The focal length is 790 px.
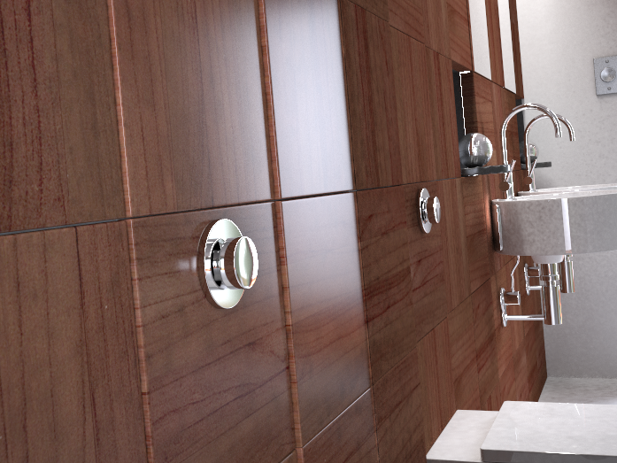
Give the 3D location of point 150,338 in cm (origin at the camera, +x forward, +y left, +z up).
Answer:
(73, 15, -10)

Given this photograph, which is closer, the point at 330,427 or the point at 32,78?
the point at 32,78

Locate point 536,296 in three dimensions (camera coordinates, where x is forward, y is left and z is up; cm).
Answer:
(118, -34, -9)

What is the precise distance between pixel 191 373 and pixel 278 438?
0.22 m

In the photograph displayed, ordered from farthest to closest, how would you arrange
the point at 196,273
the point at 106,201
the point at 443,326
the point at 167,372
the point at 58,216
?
the point at 443,326 → the point at 196,273 → the point at 167,372 → the point at 106,201 → the point at 58,216

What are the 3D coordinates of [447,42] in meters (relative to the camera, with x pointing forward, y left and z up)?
(1.19, -0.21, 0.29)

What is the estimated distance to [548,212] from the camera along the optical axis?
1161mm

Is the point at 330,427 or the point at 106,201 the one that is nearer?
the point at 106,201

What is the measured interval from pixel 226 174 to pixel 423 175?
440 millimetres

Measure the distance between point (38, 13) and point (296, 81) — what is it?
50cm

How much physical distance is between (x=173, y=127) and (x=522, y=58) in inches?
23.8

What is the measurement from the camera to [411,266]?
1.25 meters

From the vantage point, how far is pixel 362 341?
126cm

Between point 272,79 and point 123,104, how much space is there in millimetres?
323

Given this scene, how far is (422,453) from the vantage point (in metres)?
1.27

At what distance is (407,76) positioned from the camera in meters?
1.22

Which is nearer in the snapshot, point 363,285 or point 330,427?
point 330,427

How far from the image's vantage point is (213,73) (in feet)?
2.84

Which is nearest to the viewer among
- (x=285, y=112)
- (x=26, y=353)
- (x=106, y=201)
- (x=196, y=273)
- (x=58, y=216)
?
(x=26, y=353)

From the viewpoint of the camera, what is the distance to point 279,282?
100cm

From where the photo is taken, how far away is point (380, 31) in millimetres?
1229

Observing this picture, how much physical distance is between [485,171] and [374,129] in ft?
0.61

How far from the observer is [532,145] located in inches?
45.7
